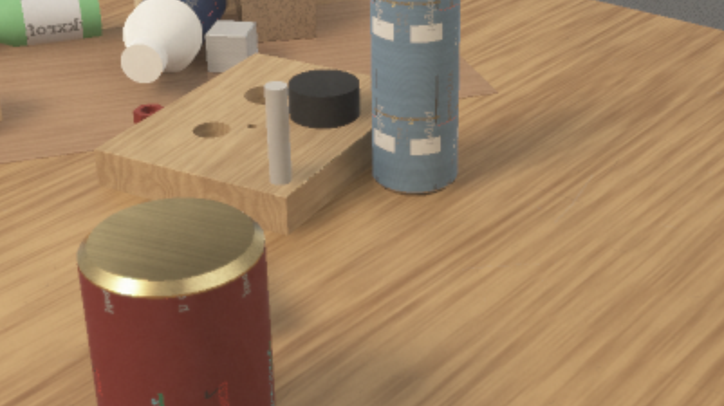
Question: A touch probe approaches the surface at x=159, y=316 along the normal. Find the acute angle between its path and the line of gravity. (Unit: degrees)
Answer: 90

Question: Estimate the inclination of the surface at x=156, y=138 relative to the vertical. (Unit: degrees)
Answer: 90

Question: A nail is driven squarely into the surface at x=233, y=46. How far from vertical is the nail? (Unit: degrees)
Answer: 89

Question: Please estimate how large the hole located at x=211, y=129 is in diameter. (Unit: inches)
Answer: 1

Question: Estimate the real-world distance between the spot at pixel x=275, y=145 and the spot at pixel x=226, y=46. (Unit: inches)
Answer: 9

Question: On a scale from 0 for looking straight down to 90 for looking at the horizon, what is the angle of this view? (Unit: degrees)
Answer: 61

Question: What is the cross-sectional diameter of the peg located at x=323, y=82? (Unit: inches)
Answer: 2

